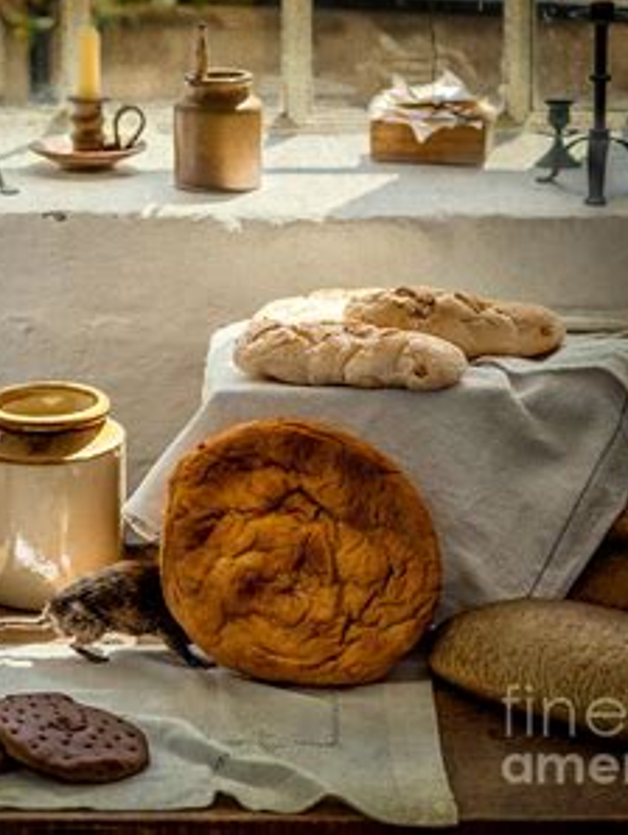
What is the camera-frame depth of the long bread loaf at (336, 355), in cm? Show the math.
Opposite edges: (233, 350), (467, 361)
Real span across the view ~ 29.1 cm
Span in the image = sqrt((467 - 233)**2 + (361 - 350)**2) = 234 px
Focal length ~ 2820 px
Distance = focal length * real span / span in the image = 2820 * 29.1 / 234 = 350.7 cm
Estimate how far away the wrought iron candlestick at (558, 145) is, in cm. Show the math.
Opposite edges: (547, 98), (558, 176)
Real span across the view ~ 11.4 cm
Span in the image = sqrt((558 - 547)**2 + (176 - 98)**2) = 79 px
Distance = focal length * real span / span in the image = 2820 * 11.4 / 79 = 406.9 cm
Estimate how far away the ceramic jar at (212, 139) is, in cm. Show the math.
Opposite edges: (218, 68), (218, 193)
Real span across the view ~ 17.6 cm
Span in the image = 193 - 68 = 125 px
Distance = focal length * real span / span in the image = 2820 * 17.6 / 125 = 397.1 cm
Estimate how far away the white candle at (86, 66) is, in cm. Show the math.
Opposite edges: (88, 25), (88, 98)
Real span across the view ~ 10.5 cm
Span in the image = 98 - 25 = 73 px
Distance = focal length * real span / span in the image = 2820 * 10.5 / 73 = 405.6 cm
